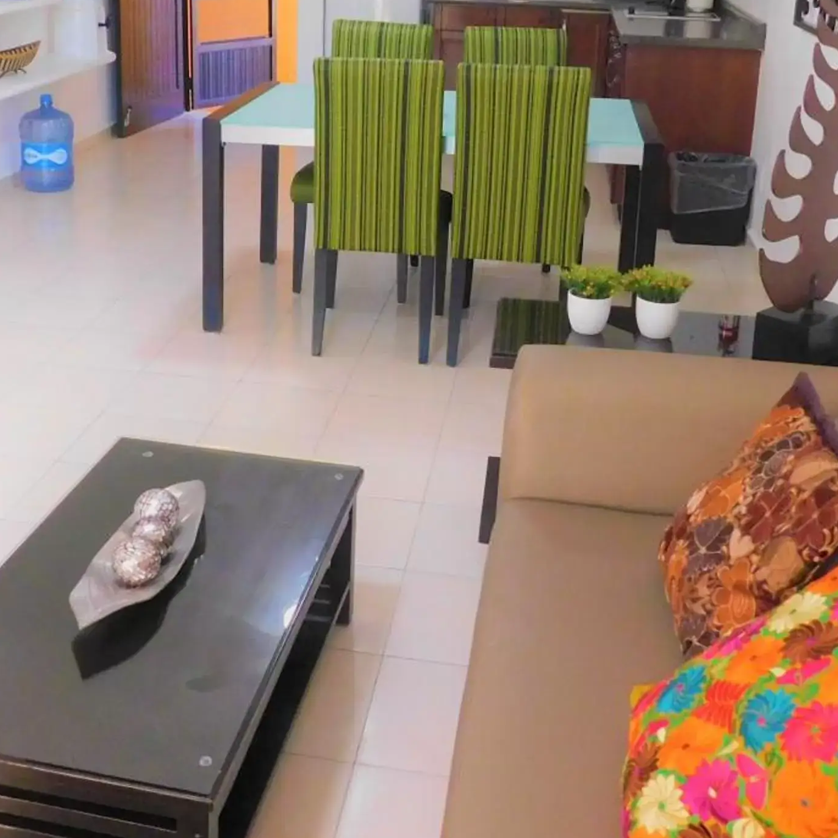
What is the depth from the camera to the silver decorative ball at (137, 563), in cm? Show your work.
Edges: (111, 563), (162, 563)
Actual size parallel to the image plane ≈ 8.3 cm
Size in pixels = 162 − 111 = 51 px
Focal length ≈ 1200 px
Depth = focal length × actual size / size in pixels = 1200 × 8.3 / 51 = 195.3 cm
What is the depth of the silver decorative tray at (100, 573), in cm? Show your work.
Edges: (204, 483), (77, 628)
Actual size parallel to the image plane ≈ 30.7 cm
Size in pixels = √((204 − 77)² + (628 − 483)²) = 193 px
Depth = focal length × actual size / size in pixels = 1200 × 30.7 / 193 = 190.9 cm
